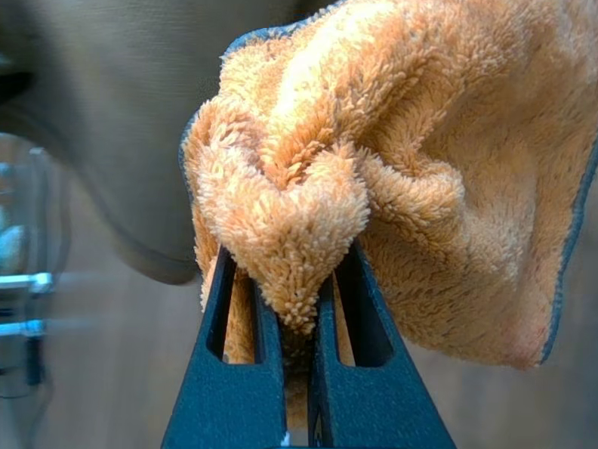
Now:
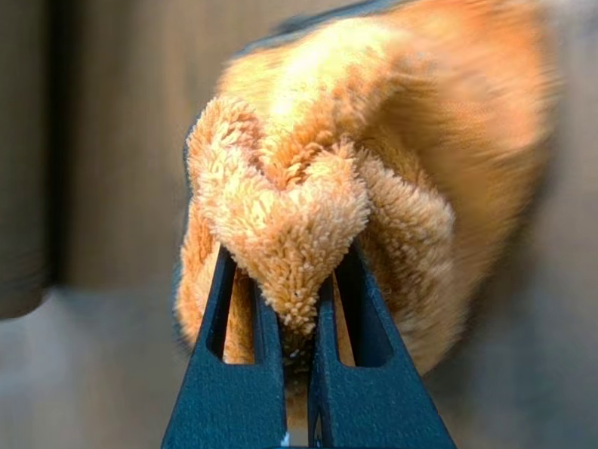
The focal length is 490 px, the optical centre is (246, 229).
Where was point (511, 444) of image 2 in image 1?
[477, 440]
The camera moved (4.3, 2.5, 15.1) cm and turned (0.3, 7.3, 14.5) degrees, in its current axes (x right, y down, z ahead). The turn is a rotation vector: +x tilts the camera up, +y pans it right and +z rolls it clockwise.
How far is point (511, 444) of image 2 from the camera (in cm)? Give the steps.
Match in image 1: (477, 440)
Lens distortion: small
Without the rotation = (477, 440) rotated by (-0.3, -7.3, -14.5) degrees = (448, 378)
Shift in y = 378 - 444 = -66 px
Pixels from centre = 378 - 229 = 149 px
Depth = (focal length * move down - pixels from centre * move ahead) / shift = (490 * 2.5 - 149 * 15.1) / (-66) = (1225 - 2249.9) / (-66) = -1024.9 / (-66) = 15.5 cm
